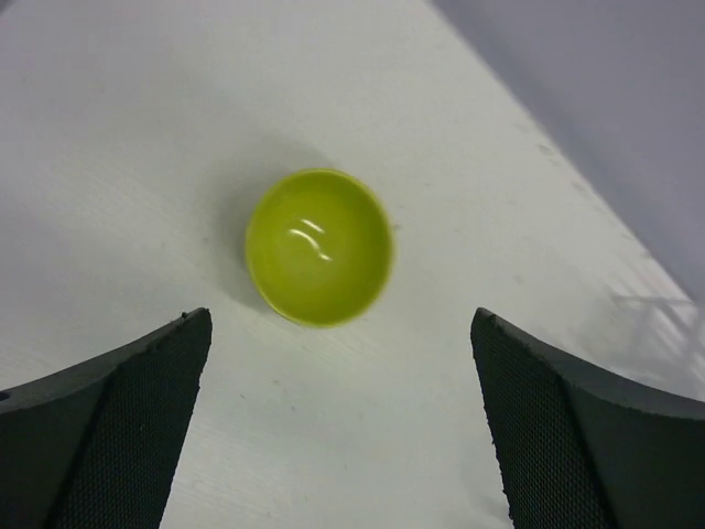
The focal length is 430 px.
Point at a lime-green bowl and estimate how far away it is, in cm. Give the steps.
Pixel: (320, 245)
Opposite edges: (266, 300), (372, 194)
Size in pixels = √((372 − 266)² + (300 − 194)²) = 150 px
Physical size ≈ 10.9 cm
Distance = focal length × physical size ÷ size in pixels = 430 × 10.9 ÷ 150 = 31.2 cm
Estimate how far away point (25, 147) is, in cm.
27.2
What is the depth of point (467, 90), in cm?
43.9
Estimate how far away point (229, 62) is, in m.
0.33
